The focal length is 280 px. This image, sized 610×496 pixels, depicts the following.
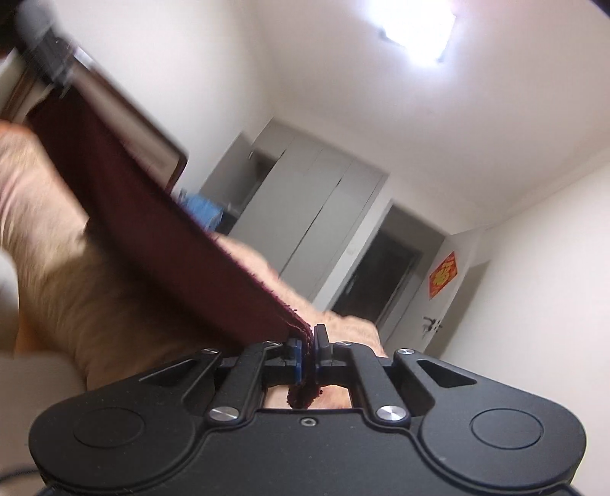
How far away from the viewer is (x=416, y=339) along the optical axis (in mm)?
2507

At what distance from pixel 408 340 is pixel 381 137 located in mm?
2327

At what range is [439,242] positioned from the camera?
3557 mm

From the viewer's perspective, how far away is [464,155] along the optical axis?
249.4 centimetres

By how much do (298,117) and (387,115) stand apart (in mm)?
1343

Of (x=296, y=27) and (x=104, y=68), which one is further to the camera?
(x=296, y=27)

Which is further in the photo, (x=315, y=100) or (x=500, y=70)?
(x=315, y=100)

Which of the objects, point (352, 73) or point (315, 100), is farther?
point (315, 100)

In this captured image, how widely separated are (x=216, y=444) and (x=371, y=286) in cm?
461.9

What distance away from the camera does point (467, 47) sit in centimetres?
135.8

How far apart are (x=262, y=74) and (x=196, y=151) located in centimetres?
122.9

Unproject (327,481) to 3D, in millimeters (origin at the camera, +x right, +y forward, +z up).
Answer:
(3, 38, -37)

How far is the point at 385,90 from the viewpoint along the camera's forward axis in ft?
7.774

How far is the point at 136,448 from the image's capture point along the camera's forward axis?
3.9 cm

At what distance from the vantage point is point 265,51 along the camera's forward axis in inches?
102.52

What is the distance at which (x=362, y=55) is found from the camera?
6.803ft

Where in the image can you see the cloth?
[152, 229]

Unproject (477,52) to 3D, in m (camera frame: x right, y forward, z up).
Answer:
(1.184, 1.335, 1.468)
